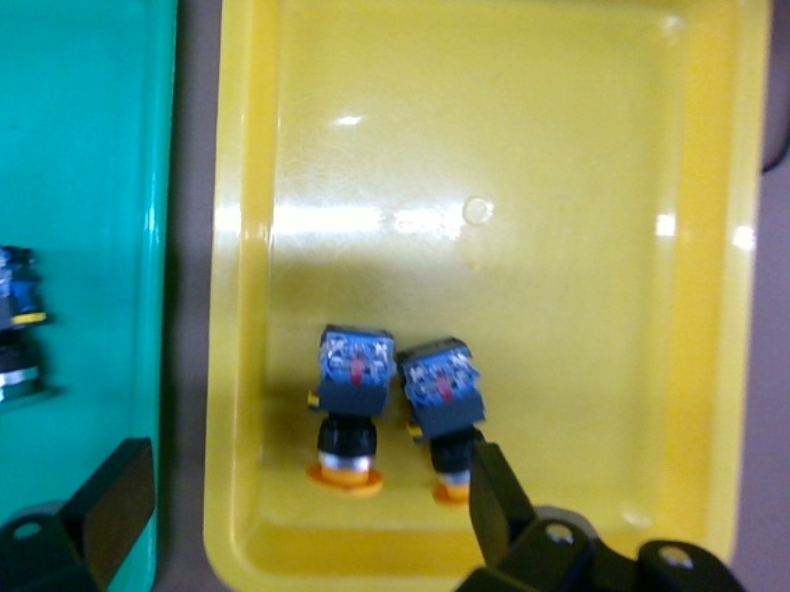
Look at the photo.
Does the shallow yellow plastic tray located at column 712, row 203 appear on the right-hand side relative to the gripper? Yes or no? yes
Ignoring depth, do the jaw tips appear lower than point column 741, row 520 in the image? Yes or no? no
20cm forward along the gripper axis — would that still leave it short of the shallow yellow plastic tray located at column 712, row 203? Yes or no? no
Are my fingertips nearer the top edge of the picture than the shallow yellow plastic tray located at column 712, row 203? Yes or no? no
